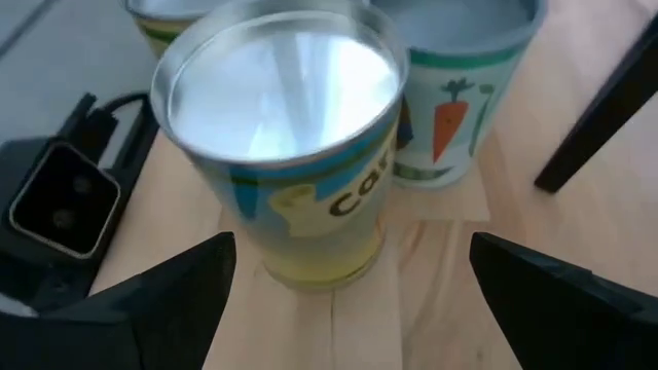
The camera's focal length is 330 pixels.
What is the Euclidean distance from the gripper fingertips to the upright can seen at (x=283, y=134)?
My estimate: 47mm.
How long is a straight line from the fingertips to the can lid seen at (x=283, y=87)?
About 54mm.
